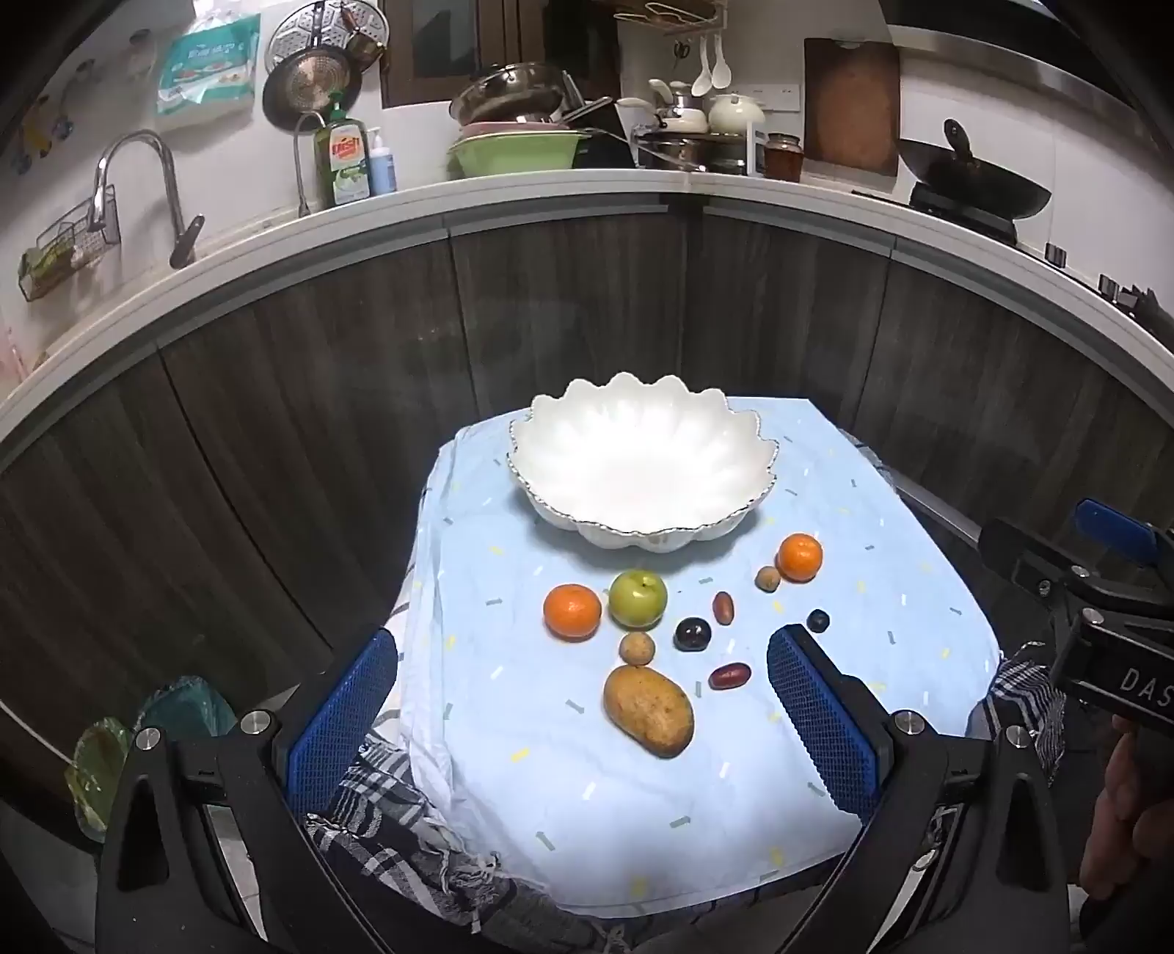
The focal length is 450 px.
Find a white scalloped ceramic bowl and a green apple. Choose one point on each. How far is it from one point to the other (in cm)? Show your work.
White scalloped ceramic bowl: at (658, 468), depth ≈ 51.8 cm
Green apple: at (637, 597), depth ≈ 34.2 cm
Difference in the image plane ≈ 12.0 cm
Depth difference = 51.8 − 34.2 = 17.6 cm
Straight-line distance = √(difference in the image plane² + depth difference²) = √(12.0² + 17.6²) = 21.3 cm
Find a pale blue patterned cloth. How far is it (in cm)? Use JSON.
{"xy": [519, 759], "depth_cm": 27.6}
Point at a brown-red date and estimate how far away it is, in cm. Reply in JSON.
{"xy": [735, 674], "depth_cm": 31.0}
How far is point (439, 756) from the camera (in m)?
0.262
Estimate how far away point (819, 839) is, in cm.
20.8
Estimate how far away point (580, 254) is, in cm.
61.3
